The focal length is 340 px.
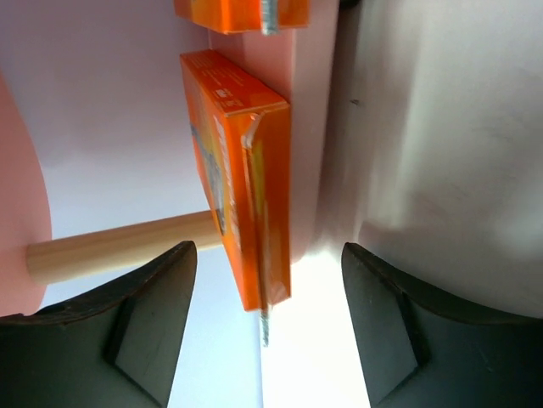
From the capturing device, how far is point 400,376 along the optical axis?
0.082 metres

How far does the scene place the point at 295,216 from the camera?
0.537ft

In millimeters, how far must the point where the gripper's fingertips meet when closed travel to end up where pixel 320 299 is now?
90

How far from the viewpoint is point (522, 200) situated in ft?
0.251

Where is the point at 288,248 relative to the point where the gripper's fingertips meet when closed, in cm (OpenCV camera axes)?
(1.1, 0.2, 0.2)

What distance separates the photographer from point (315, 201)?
164 millimetres

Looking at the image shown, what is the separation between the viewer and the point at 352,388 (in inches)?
7.69

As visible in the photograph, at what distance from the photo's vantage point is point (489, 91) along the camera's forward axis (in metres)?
0.079

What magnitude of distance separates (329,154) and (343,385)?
5.79 inches

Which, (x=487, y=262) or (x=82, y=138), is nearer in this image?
(x=487, y=262)

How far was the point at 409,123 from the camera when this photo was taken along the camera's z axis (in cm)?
10.7

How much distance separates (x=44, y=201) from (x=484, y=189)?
29.5 centimetres

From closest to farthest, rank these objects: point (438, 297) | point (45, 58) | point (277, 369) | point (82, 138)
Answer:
point (438, 297) < point (45, 58) < point (82, 138) < point (277, 369)

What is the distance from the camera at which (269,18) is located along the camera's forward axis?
0.227 feet

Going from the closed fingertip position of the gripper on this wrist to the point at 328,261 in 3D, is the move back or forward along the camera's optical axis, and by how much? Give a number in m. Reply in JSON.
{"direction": "forward", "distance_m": 0.045}

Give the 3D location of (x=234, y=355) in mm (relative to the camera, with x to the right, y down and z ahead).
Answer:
(-56, 241, 525)

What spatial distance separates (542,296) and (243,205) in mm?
93

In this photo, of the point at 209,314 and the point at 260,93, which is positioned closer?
the point at 260,93

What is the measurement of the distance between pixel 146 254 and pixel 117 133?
0.114 m

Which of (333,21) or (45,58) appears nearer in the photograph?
(333,21)

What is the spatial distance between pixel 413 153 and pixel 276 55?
62 mm

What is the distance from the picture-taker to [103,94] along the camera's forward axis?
0.865 ft

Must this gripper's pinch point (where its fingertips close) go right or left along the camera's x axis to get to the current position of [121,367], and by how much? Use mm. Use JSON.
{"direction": "left", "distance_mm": 33}

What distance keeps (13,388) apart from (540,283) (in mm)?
105

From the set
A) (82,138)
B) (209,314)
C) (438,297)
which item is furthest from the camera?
(209,314)

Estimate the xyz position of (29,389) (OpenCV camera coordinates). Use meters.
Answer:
(-0.040, 0.031, 0.054)

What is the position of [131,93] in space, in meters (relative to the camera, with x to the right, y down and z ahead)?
(-0.112, -0.089, 0.270)
